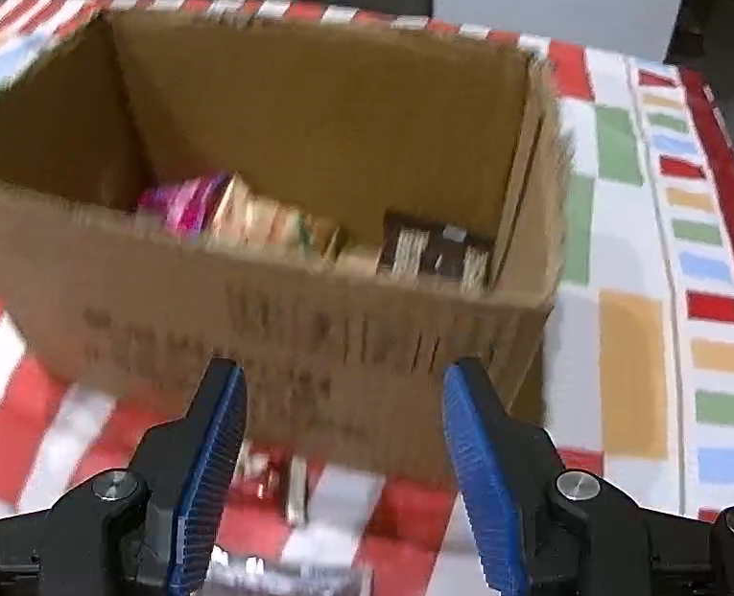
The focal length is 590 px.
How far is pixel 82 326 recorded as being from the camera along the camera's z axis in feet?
0.734

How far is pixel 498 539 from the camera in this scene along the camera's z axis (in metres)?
0.081

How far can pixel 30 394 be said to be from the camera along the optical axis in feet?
0.940

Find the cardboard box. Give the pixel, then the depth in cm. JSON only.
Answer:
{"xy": [260, 217], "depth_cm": 31.2}

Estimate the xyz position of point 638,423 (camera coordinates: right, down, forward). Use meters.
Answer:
(0.143, 0.070, 0.287)

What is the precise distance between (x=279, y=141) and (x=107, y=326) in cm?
14.2

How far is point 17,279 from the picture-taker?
21.0 centimetres

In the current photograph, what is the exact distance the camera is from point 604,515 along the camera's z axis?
0.075 metres

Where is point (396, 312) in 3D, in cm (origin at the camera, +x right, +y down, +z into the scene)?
(0.8, 0.4, 16.1)

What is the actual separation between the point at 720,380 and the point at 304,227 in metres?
0.257

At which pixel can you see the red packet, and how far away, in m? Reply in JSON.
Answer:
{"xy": [270, 480], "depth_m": 0.251}

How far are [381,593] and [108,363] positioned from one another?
0.157m

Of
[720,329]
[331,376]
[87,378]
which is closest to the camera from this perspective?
[331,376]

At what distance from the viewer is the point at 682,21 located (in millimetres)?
1626

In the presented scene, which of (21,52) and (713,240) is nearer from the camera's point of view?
(713,240)

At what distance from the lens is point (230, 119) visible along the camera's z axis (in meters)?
0.301

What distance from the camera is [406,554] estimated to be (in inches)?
9.76

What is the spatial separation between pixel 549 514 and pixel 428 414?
0.125 m
